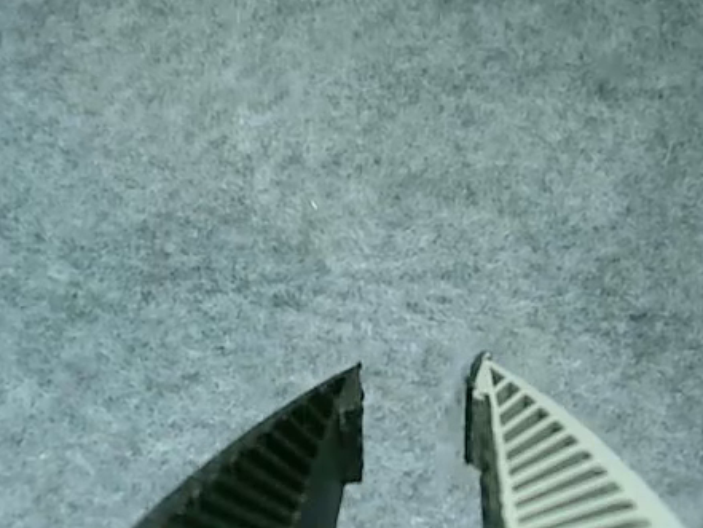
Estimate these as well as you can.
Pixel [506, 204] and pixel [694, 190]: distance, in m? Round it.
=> 0.05
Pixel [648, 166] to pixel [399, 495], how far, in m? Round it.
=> 0.11
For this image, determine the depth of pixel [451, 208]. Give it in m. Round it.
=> 0.19
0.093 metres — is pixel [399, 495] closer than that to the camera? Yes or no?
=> No.
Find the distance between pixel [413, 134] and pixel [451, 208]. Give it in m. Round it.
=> 0.02
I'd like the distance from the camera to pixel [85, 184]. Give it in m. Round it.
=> 0.20
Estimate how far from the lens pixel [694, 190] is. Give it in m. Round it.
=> 0.19
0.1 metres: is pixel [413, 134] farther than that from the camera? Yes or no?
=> Yes.
